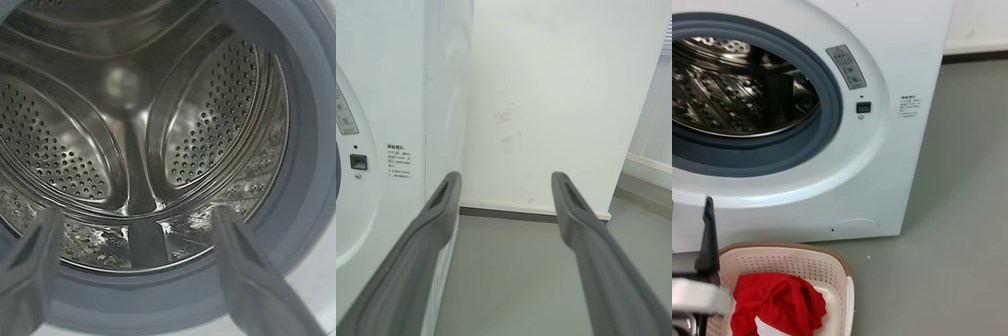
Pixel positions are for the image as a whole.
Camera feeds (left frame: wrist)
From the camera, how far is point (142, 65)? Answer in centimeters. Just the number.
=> 66.5
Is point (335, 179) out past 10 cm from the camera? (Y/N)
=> Y
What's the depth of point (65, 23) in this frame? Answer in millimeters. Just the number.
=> 625
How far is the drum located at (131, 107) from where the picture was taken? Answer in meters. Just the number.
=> 0.694
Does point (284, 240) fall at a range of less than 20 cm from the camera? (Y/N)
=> N
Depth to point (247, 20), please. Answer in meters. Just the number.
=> 0.302
